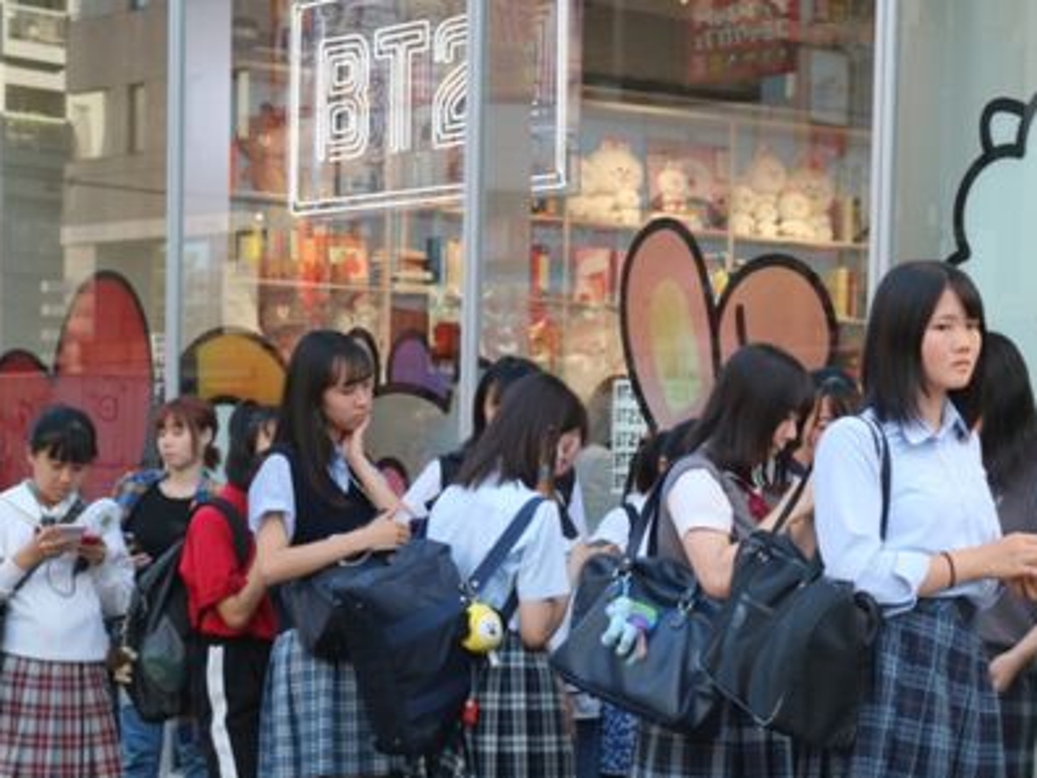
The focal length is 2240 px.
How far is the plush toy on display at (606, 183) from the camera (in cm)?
847.7
